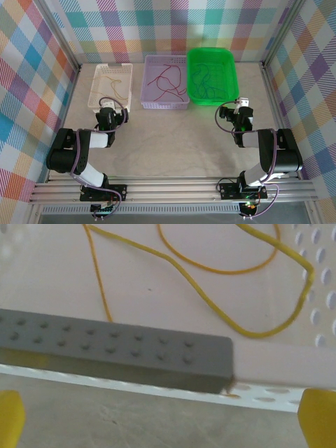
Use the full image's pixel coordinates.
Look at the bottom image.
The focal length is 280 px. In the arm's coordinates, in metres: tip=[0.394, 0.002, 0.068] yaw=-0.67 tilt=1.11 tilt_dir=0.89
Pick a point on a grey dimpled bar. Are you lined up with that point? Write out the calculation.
Grey dimpled bar: pixel (85, 346)
Spot straight below the gripper: (160, 405)
Gap right in the image: about -0.020 m
Gap up in the image: about 0.004 m
Image right, in the arm's axes = (cos(yaw), sin(yaw)) = (cos(-0.67), sin(-0.67)) = (0.784, -0.621)
Image up, in the arm's axes = (-sin(yaw), cos(yaw)) = (0.621, 0.784)
Move = gap right * image right + gap up * image up = -0.020 * (0.784, -0.621) + 0.004 * (0.621, 0.784) = (-0.013, 0.016) m
Goal = tip + move = (0.394, 0.002) + (-0.013, 0.016) = (0.381, 0.018) m
Length of the move = sqrt((-0.013)^2 + 0.016^2) = 0.021 m
Lined up (within 0.02 m)? 0.021 >= 0.02, so no
